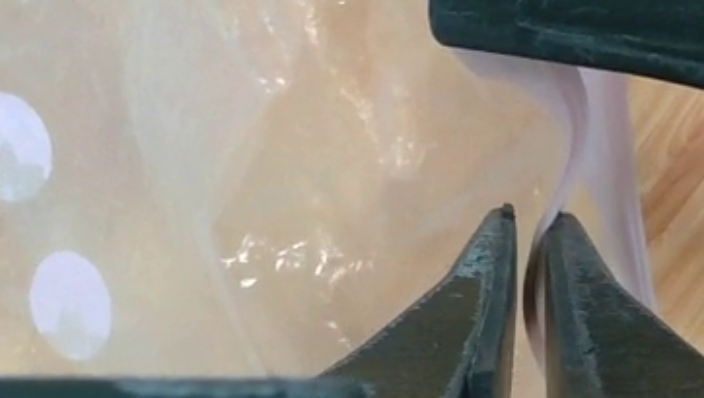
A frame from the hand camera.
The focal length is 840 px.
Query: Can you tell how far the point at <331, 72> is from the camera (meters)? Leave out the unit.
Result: 0.325
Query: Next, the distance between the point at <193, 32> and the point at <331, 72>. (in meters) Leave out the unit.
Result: 0.060
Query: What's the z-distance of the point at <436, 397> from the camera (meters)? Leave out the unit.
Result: 0.075
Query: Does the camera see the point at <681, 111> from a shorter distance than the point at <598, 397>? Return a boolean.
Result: false
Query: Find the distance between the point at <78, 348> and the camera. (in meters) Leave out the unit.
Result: 0.355
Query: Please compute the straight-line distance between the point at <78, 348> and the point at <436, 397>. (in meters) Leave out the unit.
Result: 0.302
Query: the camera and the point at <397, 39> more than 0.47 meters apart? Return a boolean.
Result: false
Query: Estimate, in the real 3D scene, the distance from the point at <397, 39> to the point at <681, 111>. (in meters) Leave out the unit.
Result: 0.130
